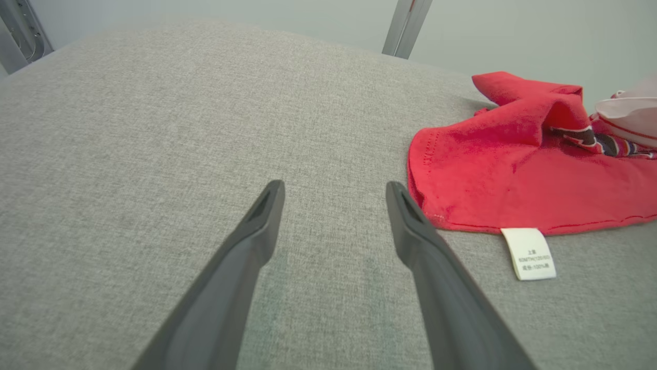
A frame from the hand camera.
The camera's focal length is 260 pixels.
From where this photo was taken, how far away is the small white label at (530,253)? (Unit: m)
0.153
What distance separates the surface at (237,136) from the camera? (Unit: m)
0.180
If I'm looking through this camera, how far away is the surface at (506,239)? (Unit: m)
0.158
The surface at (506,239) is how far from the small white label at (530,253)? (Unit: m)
0.016
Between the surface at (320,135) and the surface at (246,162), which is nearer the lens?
surface at (246,162)
